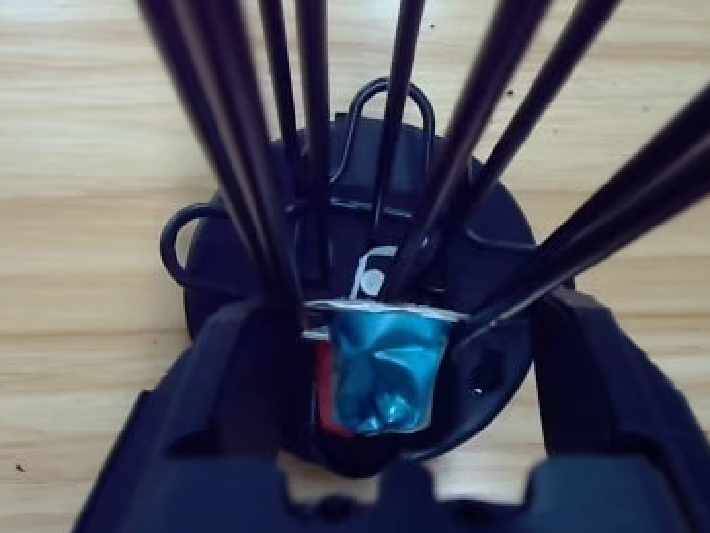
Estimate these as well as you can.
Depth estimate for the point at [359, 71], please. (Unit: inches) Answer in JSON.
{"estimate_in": 8.2}
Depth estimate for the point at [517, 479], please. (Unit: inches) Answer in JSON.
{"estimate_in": 6.9}
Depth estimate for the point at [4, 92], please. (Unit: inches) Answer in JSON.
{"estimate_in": 7.9}
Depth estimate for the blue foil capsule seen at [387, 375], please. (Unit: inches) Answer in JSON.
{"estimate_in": 4.3}
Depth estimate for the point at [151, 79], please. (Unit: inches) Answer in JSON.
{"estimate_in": 8.0}
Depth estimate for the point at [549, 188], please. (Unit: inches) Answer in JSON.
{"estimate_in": 7.9}
